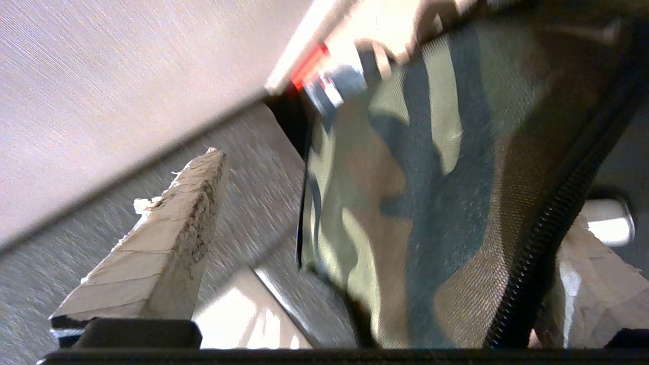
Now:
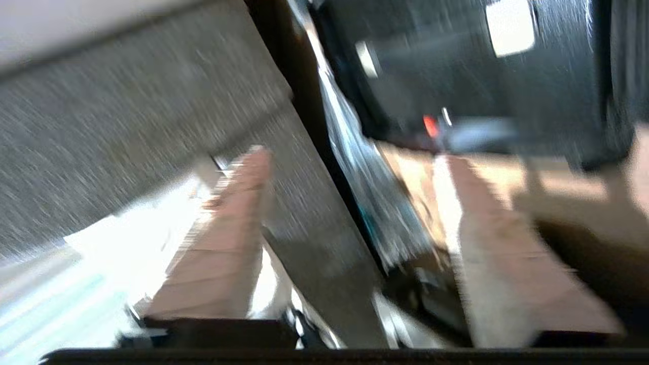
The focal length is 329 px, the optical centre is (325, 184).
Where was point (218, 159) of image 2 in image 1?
[257, 270]
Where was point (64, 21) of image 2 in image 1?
[107, 174]
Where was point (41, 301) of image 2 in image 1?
out of view
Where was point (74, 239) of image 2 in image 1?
out of view
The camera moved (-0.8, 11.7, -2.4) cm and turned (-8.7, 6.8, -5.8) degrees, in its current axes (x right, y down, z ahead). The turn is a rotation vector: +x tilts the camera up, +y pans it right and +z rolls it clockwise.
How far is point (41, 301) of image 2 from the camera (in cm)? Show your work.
In image 1: out of view, so can't triangulate
Depth by eye ≈ 64.4 cm
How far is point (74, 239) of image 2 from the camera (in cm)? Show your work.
In image 1: out of view, so can't triangulate
Depth by eye ≈ 59.5 cm
